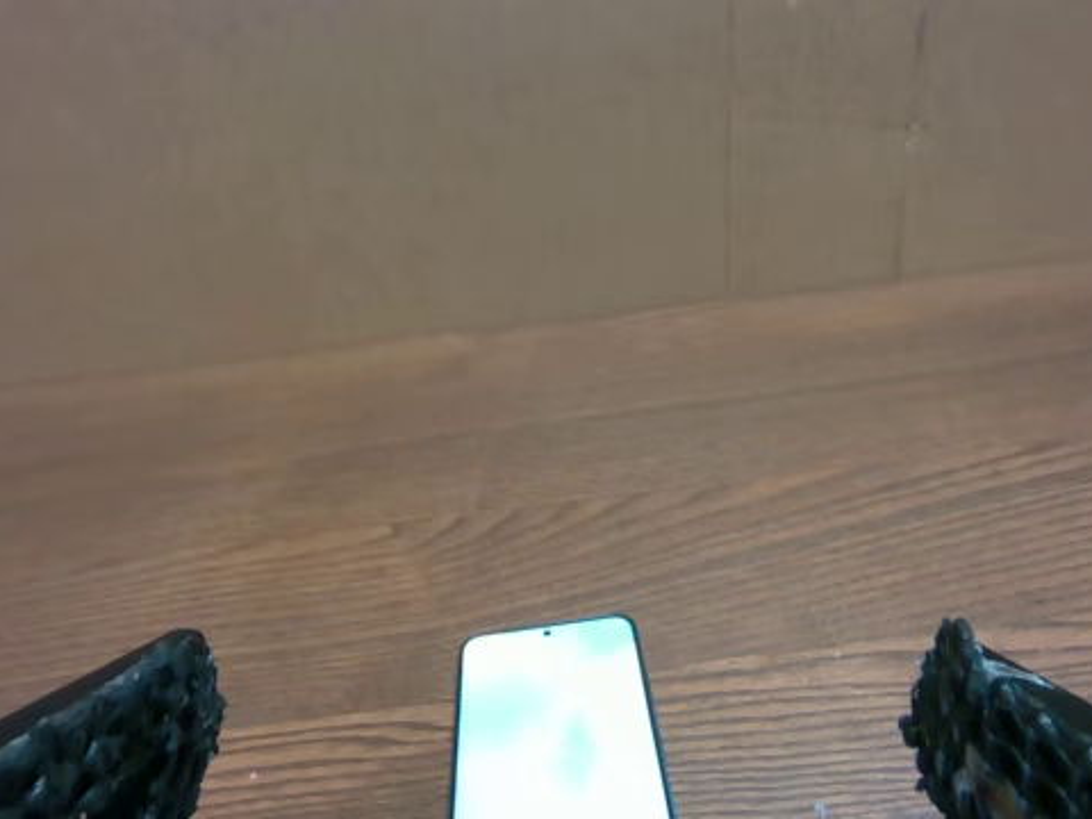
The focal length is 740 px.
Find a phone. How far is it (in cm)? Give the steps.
Location: (560, 751)
Endpoints: (458, 716), (654, 716)
Apparent size = 654 - 458 = 196 px
Physical size: about 7.6 cm
Depth = focal length * physical size / apparent size = 740 * 7.6 / 196 = 28.7 cm
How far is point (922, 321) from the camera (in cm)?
55.3
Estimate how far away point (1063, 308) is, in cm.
55.2
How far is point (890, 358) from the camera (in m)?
0.508
